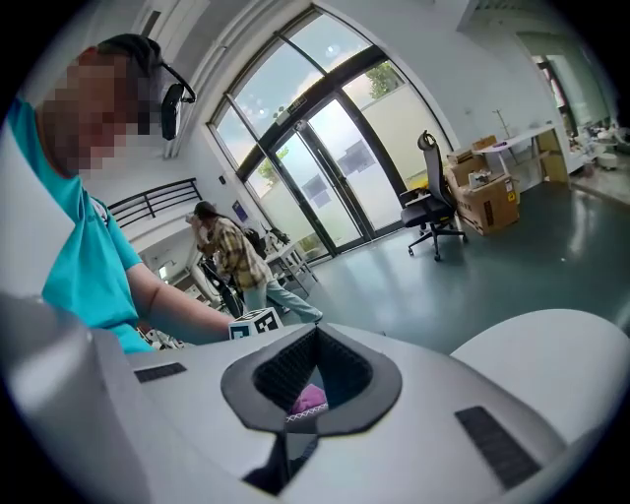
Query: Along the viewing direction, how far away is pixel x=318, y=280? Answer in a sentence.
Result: The camera is separated from pixel x=318, y=280 by 2.59 m.
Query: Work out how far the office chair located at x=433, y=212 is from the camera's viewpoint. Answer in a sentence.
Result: From the lens, the office chair located at x=433, y=212 is about 1.19 m away.
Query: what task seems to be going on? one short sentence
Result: Someone in a teal shirt seems to be working with a gripper that has a pinkish-purple item visible between its jaws.
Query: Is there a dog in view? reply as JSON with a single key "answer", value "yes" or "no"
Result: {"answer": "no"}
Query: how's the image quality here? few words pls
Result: Bright daylight, fisheye distortion, slightly soft
